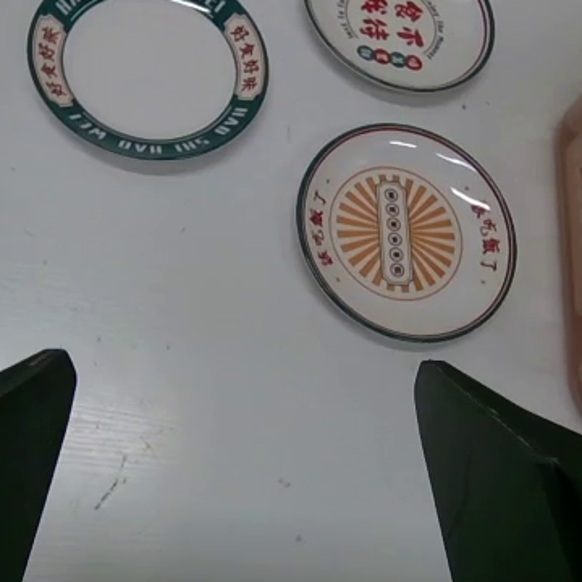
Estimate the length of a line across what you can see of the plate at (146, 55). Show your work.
Real size ≈ 20.0 cm
Edge pixels: (29, 59), (267, 59)
Size in the image = 267 − 29 = 238 px
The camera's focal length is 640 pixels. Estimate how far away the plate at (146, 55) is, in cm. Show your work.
Distance = focal length × real size / size in the image = 640 × 20.0 / 238 = 53.8 cm
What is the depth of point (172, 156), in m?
0.51
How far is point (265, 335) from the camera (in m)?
0.50
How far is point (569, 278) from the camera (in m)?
0.57
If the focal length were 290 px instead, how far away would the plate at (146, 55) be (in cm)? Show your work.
Distance = focal length × real size / size in the image = 290 × 20.0 / 238 = 24.4 cm
